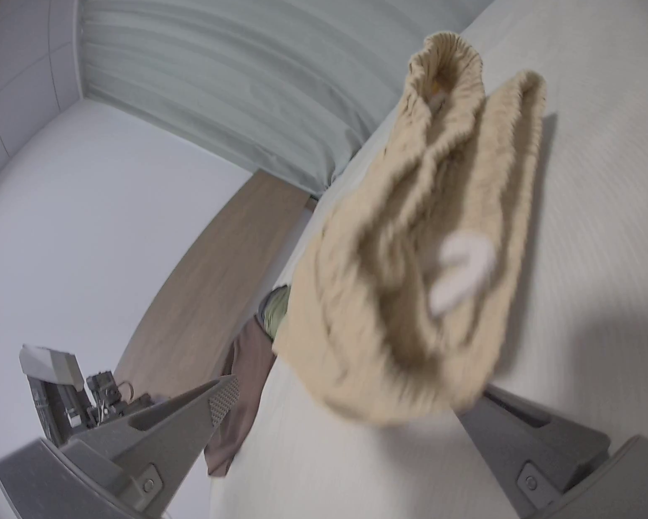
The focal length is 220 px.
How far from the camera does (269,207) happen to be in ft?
4.135

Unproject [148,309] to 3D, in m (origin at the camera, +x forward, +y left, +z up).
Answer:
(0.805, 0.794, -0.212)

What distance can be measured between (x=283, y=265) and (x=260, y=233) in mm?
224

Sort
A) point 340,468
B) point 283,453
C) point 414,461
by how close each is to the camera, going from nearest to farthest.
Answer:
point 414,461 → point 340,468 → point 283,453

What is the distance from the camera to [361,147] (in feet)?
3.497

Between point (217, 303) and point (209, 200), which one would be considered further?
point (209, 200)

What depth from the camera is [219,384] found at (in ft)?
0.253

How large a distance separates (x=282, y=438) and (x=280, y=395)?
2.84 inches

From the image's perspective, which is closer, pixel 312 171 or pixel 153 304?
pixel 153 304

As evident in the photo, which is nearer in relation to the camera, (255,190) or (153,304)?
(153,304)

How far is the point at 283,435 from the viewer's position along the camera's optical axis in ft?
0.612

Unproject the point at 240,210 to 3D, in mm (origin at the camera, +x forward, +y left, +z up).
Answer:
(1187, 474, 279)

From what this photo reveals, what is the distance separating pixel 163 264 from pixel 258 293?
506mm

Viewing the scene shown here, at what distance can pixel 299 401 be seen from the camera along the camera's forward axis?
7.62 inches

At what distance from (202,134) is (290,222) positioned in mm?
857

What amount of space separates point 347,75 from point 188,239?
3.620 feet

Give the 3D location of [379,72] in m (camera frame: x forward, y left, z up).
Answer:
(0.751, -0.230, 0.817)

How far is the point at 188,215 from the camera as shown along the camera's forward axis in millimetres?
1093

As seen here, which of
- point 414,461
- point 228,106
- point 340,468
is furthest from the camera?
point 228,106

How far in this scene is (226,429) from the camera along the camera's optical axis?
1.087 feet

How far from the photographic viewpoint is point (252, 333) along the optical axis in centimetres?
49.0

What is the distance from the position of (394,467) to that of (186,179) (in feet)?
5.039

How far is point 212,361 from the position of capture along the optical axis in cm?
81.0
